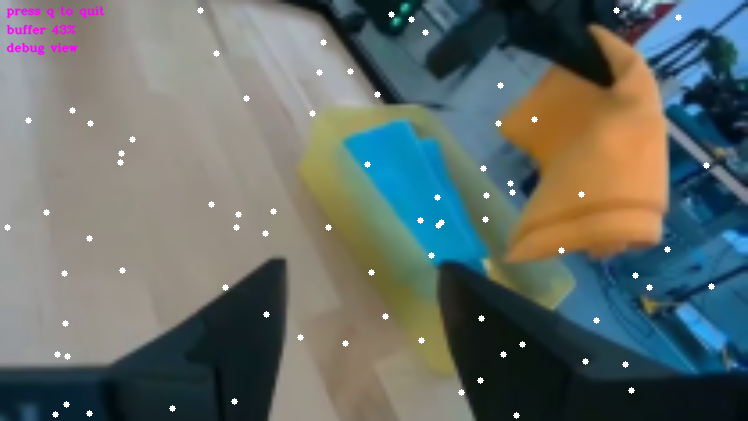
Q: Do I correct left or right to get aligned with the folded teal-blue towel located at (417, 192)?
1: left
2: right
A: 2
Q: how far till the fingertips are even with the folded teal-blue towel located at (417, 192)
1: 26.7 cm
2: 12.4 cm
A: 1
